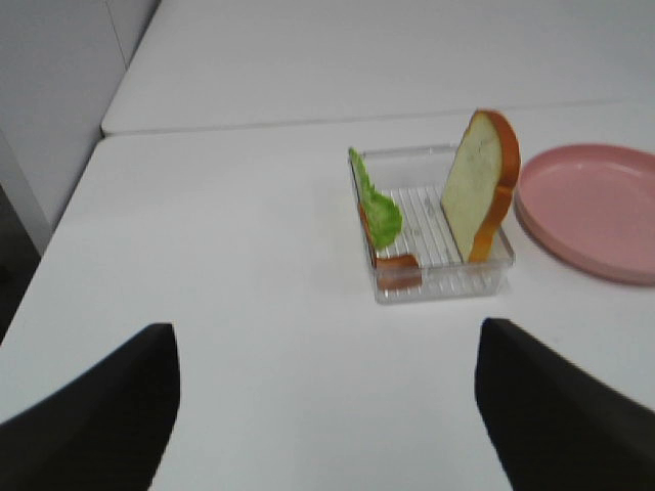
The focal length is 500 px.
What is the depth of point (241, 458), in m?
0.384
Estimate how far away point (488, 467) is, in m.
0.376
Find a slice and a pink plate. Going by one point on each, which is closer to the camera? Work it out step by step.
Slice: pixel (476, 198), depth ≈ 49.4 cm
Pink plate: pixel (585, 196), depth ≈ 59.3 cm
Depths: 49.4 < 59.3
Closer: slice
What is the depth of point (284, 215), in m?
0.591
